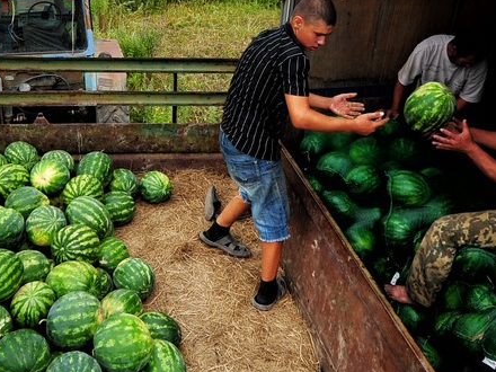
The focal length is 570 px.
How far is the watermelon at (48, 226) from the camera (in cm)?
390.0
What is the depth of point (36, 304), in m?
3.242
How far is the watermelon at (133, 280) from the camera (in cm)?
369.7
